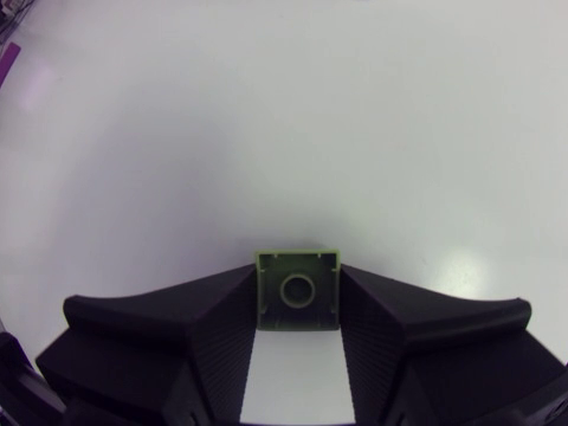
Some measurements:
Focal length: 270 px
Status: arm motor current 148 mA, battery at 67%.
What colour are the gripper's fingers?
The gripper's fingers are black.
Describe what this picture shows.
A dark two-fingered gripper is holding a small square green block with a round hollow in its middle, above a plain pale surface.
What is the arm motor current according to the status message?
The arm motor current is 148 mA.
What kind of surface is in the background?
It is a smooth, plain, whitish surface.
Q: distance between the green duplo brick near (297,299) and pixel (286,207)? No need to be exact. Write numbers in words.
five centimetres
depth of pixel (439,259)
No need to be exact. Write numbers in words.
eleven centimetres
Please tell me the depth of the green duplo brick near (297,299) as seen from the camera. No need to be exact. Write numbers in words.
ten centimetres
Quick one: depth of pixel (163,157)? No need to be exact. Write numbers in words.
fourteen centimetres
